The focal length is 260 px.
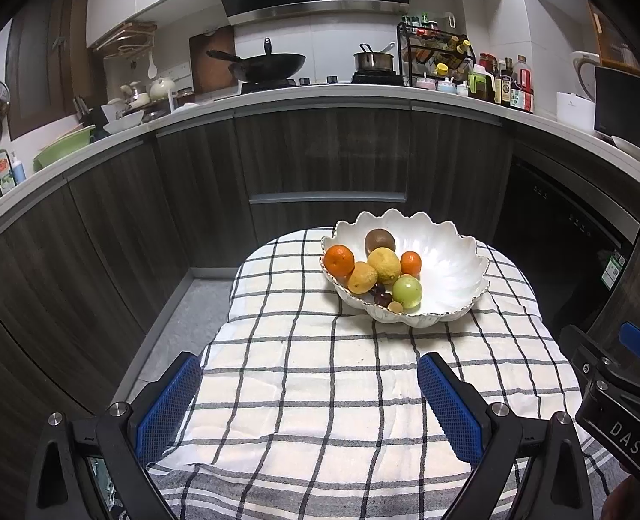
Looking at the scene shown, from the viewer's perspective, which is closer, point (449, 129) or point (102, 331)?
point (102, 331)

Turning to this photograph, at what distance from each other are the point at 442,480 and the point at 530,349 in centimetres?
25.3

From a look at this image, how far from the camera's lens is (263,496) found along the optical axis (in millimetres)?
180

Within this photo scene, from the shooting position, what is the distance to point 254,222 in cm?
103.5

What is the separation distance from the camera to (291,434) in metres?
0.24

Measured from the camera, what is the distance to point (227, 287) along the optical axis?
3.963 feet

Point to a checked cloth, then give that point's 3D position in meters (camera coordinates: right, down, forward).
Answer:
[312, 374], at (-0.009, 0.144, 0.313)

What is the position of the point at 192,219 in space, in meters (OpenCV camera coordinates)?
(-0.548, -0.183, 1.044)

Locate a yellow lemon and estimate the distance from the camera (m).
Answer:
(384, 265), 0.407 m

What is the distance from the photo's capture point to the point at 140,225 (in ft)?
2.73

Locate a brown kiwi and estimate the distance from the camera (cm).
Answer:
[379,241], 46.8 cm

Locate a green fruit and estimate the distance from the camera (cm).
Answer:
(407, 291), 36.9 cm

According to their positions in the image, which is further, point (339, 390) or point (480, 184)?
point (480, 184)

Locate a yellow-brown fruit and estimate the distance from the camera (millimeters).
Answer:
[362, 278], 377 millimeters

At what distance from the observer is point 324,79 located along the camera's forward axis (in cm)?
114.4

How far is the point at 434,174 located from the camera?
0.85m

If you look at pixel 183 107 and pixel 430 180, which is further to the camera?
pixel 183 107

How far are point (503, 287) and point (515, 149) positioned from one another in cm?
62.1

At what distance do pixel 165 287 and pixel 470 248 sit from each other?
1.12m

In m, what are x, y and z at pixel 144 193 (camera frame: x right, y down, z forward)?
(-0.677, -0.271, 0.838)

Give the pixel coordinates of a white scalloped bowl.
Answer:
(453, 262)

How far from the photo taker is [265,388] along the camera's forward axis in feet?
0.97

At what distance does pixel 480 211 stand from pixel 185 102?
4.980 ft
